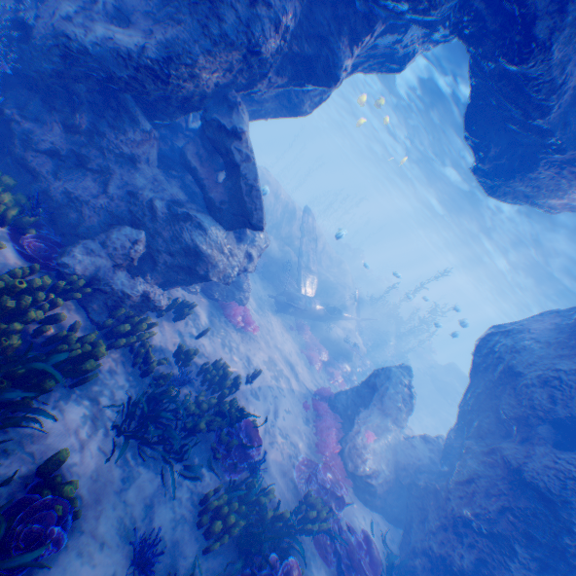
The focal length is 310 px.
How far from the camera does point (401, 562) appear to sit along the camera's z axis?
8.92 metres

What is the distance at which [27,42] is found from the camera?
21.7ft

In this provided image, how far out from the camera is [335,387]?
17.2 metres

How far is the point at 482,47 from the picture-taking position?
660 centimetres

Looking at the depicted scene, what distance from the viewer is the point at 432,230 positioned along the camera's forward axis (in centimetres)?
4631

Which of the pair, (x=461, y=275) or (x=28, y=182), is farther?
(x=461, y=275)

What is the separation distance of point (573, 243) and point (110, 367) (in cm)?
2027

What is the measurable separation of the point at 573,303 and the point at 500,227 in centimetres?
686

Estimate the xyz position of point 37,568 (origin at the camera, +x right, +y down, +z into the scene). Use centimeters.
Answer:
(-299, 336, 364)

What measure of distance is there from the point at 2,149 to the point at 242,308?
25.1 feet

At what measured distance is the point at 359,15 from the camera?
275 inches

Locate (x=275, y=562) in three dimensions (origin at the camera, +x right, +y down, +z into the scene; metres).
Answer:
(-0.23, 5.35, 5.89)

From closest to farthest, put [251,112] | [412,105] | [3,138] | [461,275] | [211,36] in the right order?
[211,36] < [3,138] < [251,112] < [412,105] < [461,275]

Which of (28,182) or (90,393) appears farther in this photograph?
(28,182)

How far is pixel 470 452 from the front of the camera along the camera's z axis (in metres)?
8.84

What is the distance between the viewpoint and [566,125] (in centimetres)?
696

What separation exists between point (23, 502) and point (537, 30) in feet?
33.8

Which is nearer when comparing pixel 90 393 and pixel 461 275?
pixel 90 393

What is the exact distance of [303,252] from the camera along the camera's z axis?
20071 mm

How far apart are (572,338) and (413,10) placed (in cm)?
935

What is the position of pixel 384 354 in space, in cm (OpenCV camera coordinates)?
(887, 615, 2822)

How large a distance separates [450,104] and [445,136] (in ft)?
11.5

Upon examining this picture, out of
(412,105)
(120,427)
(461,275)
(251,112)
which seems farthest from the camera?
(461,275)
